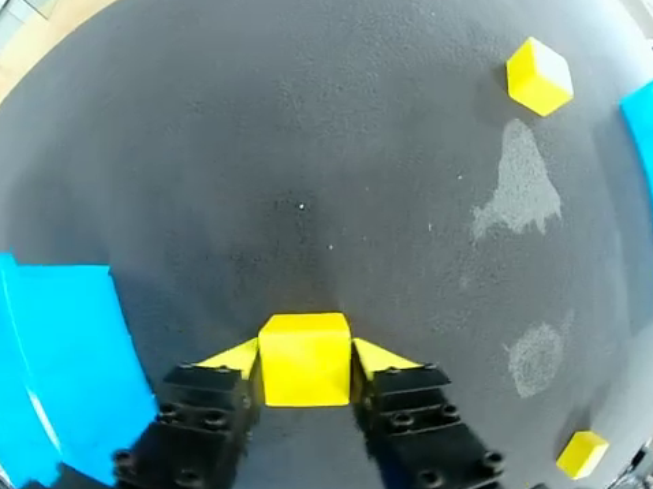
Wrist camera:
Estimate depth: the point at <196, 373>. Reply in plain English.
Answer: I'd estimate 78 millimetres.
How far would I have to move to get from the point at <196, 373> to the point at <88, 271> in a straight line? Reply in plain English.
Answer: The distance is about 77 millimetres.
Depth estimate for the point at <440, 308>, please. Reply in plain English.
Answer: Looks like 122 millimetres.
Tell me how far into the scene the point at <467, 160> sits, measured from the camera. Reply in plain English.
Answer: About 125 millimetres.
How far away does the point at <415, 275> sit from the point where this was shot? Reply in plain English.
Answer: 122 millimetres.
